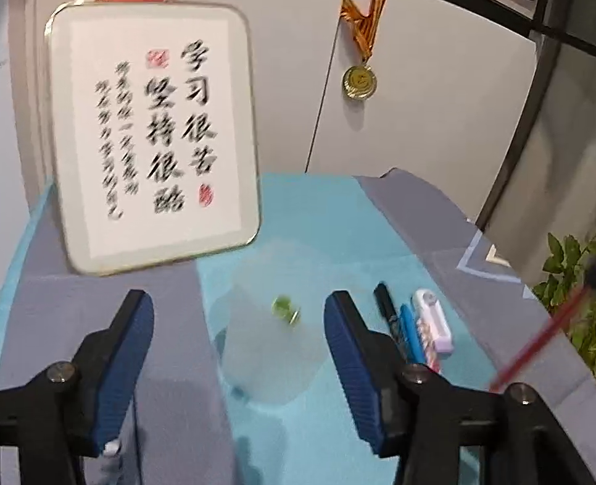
(1) Which one is closer to the lens, pixel 147,75 or pixel 264,16, in this image?
Solution: Pixel 147,75
(2) Give me the depth of pixel 174,134.
Solution: Approximately 31.5 cm
(3) Pixel 13,312 is how far from the camera?
Solution: Approximately 24.2 cm
(4) Which of pixel 430,120 and pixel 293,72 is at the greater distance from the camera?
Solution: Pixel 430,120
(5) Give me the depth of pixel 223,149.
Solution: Approximately 34.6 cm
(6) How far do you reckon pixel 174,134 is from pixel 293,72?
Solution: Approximately 37.5 cm
